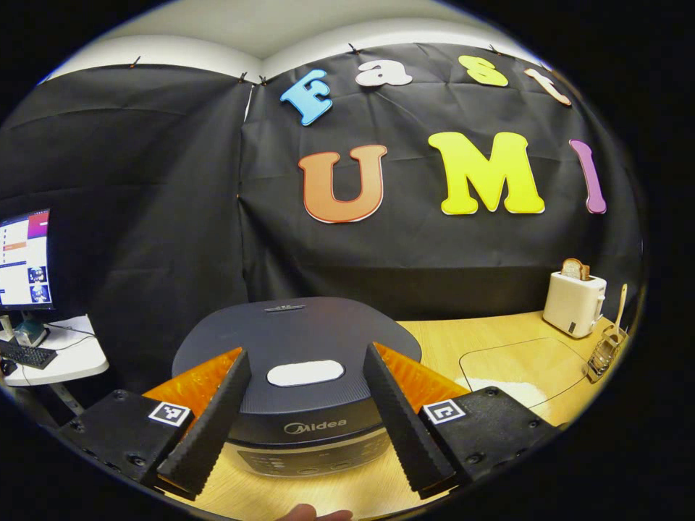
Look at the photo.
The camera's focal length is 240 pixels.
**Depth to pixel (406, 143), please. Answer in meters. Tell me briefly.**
The camera sees pixel (406, 143) at a depth of 0.608 m.

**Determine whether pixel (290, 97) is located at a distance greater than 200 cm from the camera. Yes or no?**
no

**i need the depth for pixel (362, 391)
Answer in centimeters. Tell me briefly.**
From the lens, pixel (362, 391) is about 12.6 cm away.

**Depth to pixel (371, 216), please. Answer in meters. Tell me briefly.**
Pixel (371, 216) sits 0.662 m from the camera.

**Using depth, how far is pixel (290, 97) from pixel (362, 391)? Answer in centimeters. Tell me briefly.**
A string stretched from pixel (290, 97) to pixel (362, 391) would measure 114.4 cm.

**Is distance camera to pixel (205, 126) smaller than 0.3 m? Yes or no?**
no

